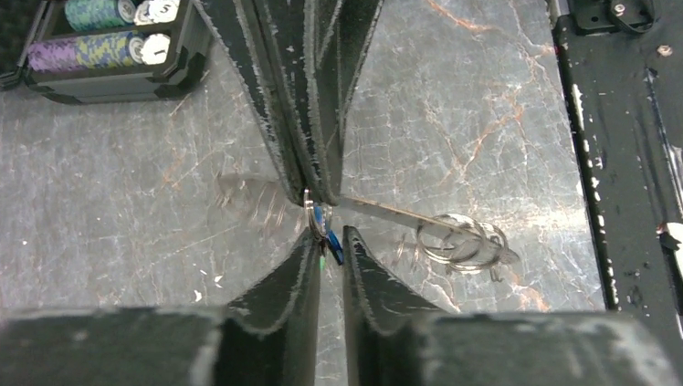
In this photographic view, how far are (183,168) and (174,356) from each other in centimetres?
42.4

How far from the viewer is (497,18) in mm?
399

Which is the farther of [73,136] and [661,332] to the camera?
[73,136]

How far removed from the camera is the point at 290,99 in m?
0.09

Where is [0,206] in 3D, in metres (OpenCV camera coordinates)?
(-0.408, 0.016, 0.461)

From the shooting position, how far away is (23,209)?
453 mm

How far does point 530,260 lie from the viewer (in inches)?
12.92

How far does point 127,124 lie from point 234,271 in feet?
0.76

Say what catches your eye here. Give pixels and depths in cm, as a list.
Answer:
- keys [331, 245]: 12.8 cm

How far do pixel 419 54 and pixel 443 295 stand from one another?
0.787 feet

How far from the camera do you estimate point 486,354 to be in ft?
0.10

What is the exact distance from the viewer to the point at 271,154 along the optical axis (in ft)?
0.34

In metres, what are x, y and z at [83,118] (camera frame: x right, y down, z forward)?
(-0.317, -0.092, 0.474)

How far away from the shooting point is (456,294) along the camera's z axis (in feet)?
1.09

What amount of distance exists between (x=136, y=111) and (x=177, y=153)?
0.286 feet

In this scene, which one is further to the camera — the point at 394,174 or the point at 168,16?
the point at 168,16

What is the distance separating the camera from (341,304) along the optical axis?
8.0 cm

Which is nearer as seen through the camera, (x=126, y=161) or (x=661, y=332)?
(x=661, y=332)
